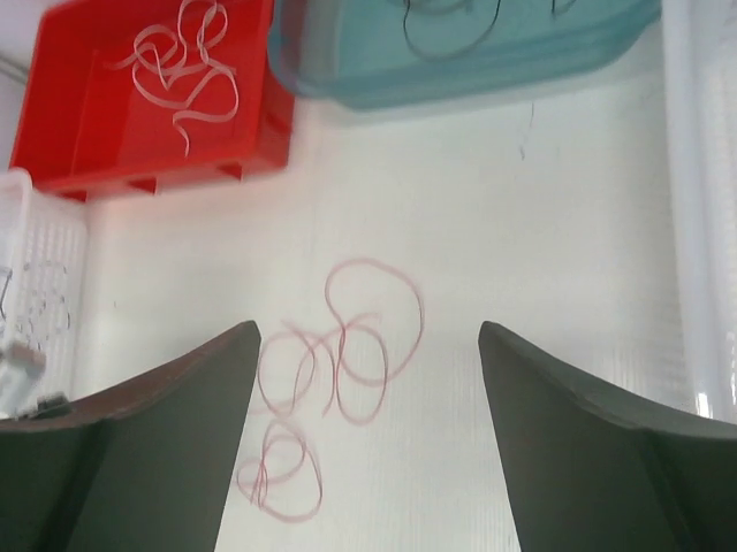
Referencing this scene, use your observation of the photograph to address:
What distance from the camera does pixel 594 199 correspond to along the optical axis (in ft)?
1.249

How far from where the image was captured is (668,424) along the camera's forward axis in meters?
0.067

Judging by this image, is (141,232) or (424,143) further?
(141,232)

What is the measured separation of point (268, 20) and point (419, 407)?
0.417 meters

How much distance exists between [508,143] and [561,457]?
1.259ft

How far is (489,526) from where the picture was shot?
0.361 metres

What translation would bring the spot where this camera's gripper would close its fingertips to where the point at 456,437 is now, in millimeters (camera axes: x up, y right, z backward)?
(-120, 74, -235)

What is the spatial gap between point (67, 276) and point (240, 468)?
0.367 m

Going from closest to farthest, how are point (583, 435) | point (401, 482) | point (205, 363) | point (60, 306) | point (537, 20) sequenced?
1. point (583, 435)
2. point (205, 363)
3. point (401, 482)
4. point (537, 20)
5. point (60, 306)

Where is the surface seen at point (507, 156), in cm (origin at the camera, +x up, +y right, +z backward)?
(11.3, 12.6, -41.9)

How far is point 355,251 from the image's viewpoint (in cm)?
46.1

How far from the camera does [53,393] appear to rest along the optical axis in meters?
0.570

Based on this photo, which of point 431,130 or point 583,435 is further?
point 431,130

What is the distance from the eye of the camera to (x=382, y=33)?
0.503 metres

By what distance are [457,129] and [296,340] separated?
0.269 metres

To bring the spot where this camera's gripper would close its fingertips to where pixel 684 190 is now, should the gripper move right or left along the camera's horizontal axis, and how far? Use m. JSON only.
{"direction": "right", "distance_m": 0.184}

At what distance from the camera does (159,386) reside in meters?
0.086

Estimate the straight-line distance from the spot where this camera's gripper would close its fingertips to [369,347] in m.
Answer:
0.288

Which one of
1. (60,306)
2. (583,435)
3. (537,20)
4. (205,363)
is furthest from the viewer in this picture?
(60,306)

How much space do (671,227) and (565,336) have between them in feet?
0.389

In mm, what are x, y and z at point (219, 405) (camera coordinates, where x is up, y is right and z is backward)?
(-31, -37, -109)

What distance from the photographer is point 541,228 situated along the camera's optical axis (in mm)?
393

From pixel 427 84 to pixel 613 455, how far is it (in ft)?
1.315

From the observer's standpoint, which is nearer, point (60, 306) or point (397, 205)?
point (397, 205)

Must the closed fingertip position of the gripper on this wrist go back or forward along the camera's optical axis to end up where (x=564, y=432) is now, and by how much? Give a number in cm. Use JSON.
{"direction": "back", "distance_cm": 6.6}

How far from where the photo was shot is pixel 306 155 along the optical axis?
1.681ft

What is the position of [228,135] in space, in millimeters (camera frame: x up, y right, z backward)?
(178, -180, -560)
